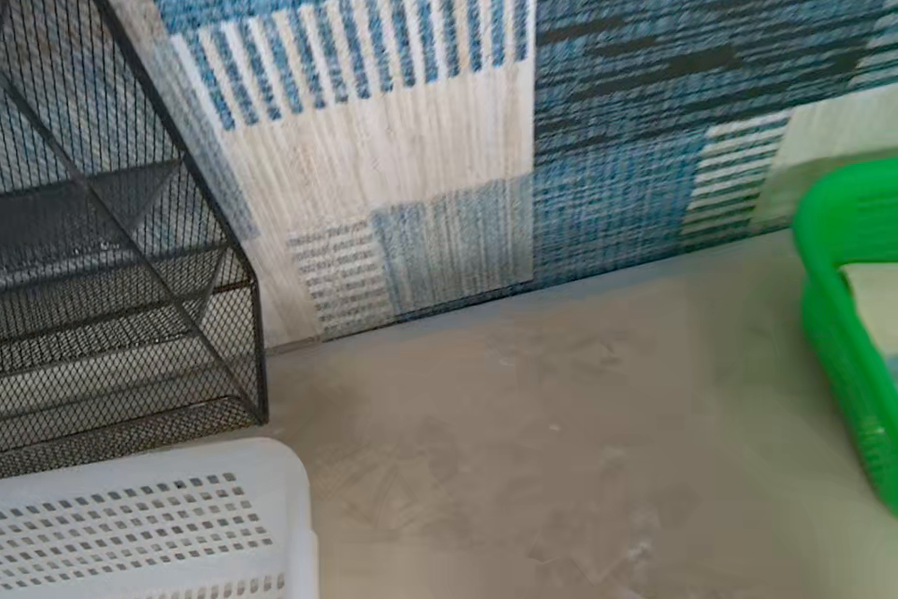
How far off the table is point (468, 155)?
Its height is 12.8 cm.
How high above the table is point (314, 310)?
It's 2.0 cm up.
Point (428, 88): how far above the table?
Its height is 18.2 cm.
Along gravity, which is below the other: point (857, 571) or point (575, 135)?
It's point (857, 571).
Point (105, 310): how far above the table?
Its height is 8.2 cm.
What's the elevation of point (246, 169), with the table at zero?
Its height is 15.6 cm.
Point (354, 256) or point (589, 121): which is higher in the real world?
It's point (589, 121).
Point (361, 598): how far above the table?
It's 0.0 cm up.
